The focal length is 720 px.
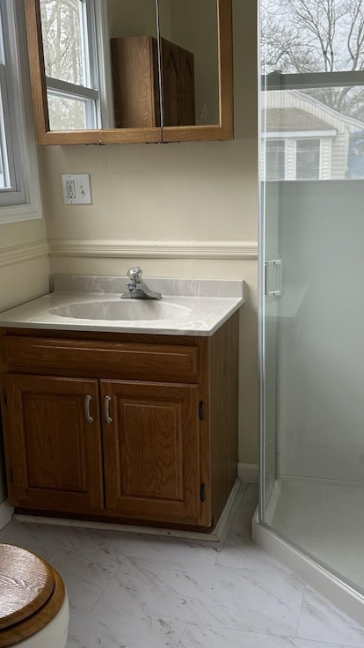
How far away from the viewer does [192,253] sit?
9.30 feet

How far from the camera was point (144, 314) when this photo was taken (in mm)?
2812

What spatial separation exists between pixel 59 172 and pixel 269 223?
3.10 feet

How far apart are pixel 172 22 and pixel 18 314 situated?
45.3 inches

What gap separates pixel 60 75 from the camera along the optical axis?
8.86 ft

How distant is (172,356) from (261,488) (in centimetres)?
58

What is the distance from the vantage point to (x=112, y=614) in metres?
2.14

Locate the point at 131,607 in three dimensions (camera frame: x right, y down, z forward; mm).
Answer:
(-153, 858, 2167)

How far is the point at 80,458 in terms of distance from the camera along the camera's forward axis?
2.54 metres

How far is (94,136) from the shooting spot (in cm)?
267

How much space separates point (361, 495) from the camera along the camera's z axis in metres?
2.39

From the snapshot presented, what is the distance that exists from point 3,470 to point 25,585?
1212mm

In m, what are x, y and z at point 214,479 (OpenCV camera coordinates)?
(0.12, 0.55, 2.52)

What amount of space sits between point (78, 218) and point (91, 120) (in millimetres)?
417

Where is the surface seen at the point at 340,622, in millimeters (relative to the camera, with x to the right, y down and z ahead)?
(464, 869, 2069)

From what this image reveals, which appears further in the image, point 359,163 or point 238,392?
point 238,392

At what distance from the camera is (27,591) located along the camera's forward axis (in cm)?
152

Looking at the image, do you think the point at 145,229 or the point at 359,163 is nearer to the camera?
the point at 359,163

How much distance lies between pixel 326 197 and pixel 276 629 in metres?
1.36

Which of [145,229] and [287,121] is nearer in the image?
[287,121]

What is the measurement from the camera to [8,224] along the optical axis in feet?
8.79
